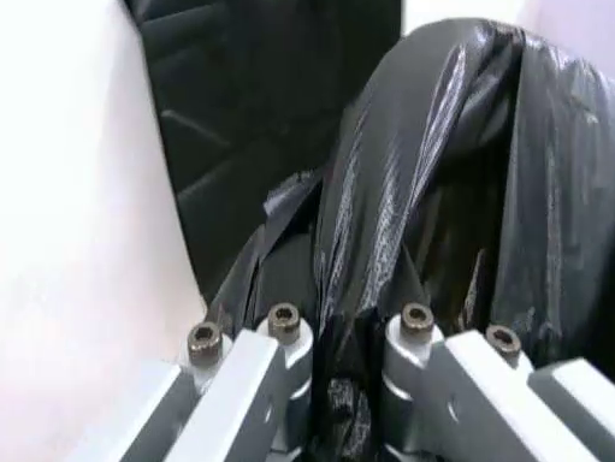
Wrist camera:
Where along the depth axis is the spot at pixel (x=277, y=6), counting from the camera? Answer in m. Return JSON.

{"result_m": 0.390}

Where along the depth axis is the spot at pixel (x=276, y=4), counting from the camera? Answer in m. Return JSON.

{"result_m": 0.389}

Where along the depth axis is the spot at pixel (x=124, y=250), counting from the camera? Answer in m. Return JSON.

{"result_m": 0.412}

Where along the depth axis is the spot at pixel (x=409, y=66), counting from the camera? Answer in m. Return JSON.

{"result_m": 0.127}

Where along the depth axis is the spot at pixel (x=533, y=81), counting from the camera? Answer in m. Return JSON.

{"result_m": 0.138}

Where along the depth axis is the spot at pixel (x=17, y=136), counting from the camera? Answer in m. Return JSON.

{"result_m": 0.331}

